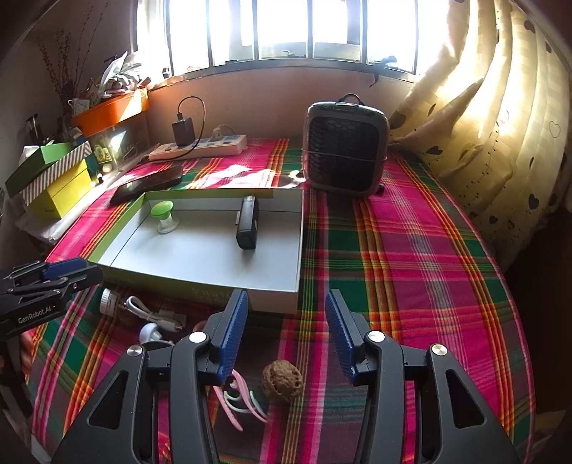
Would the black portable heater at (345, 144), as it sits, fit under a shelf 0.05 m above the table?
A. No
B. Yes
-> A
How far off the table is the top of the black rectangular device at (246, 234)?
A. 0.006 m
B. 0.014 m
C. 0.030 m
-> C
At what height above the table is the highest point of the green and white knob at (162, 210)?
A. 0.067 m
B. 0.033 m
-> B
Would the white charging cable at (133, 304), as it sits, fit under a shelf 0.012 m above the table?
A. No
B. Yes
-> A
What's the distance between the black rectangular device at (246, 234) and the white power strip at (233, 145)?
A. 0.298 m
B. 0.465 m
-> A
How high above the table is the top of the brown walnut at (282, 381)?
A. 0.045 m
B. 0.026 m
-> B
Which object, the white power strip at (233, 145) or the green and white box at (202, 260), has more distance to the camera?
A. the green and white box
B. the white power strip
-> B
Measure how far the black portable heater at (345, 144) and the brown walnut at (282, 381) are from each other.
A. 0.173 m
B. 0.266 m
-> B
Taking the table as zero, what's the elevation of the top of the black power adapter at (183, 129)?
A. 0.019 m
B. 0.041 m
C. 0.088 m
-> C
